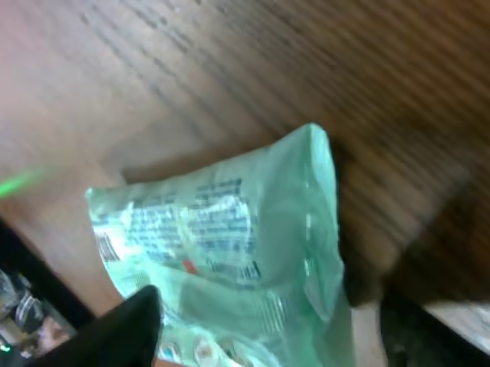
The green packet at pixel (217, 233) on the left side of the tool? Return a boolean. True
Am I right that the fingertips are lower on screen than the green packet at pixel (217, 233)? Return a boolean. True
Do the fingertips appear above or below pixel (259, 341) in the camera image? Above
